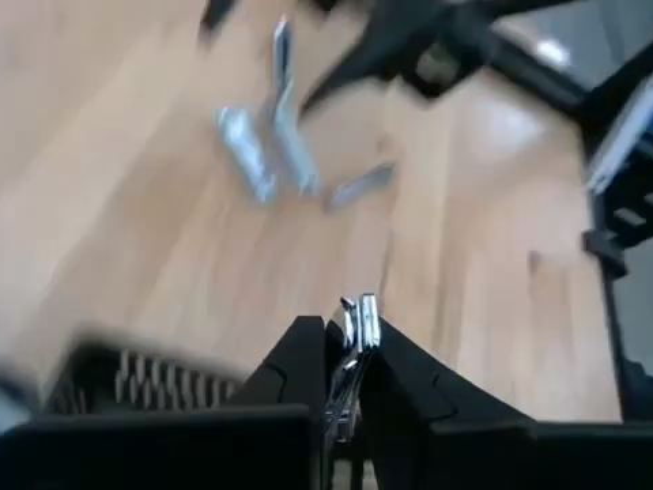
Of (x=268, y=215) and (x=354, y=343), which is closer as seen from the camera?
(x=354, y=343)

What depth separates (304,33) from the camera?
1.381 ft

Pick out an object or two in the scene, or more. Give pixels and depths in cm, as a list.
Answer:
- thin silvery tube [353, 355]: 9.0 cm

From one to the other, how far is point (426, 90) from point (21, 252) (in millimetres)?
245

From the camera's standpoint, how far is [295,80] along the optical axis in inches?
15.08

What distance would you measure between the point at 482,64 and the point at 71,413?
248mm

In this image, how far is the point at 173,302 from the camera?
248 millimetres

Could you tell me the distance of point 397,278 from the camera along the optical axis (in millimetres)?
329

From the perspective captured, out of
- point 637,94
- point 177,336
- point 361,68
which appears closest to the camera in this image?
point 361,68

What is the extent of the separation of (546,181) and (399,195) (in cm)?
20.9

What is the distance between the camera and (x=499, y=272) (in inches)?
15.03

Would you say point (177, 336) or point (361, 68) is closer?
point (361, 68)

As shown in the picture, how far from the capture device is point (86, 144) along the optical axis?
26.9 centimetres

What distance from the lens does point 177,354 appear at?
0.236 m

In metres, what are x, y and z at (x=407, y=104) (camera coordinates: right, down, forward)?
(0.079, -0.139, 0.441)

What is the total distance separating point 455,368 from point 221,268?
0.177m

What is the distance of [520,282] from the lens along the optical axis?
0.388m

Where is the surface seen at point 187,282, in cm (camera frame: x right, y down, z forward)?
(-8.3, 2.2, 25.7)
